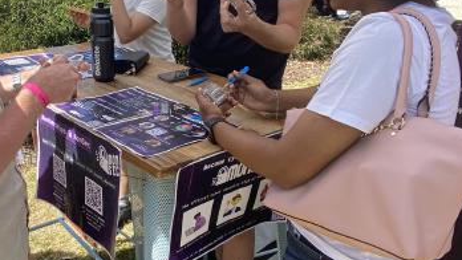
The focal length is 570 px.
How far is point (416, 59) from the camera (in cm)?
96.6
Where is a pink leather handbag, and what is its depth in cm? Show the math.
Pixel: (394, 175)
Edges: (336, 239), (440, 45)
Span in pixels = √((440 − 336)² + (239 − 45)²) = 220 px
Actual span ≈ 37.2 cm
Distance = focal length × actual span / span in pixels = 570 × 37.2 / 220 = 96.4 cm
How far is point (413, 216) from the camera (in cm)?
96.5
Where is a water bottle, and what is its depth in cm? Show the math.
Pixel: (102, 43)
Edges: (101, 1), (104, 81)
Span in pixels = √((104 − 101)² + (81 − 1)²) = 80 px
Actual span ≈ 23.7 cm
Distance = focal length × actual span / span in pixels = 570 × 23.7 / 80 = 168.9 cm
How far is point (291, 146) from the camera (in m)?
1.015
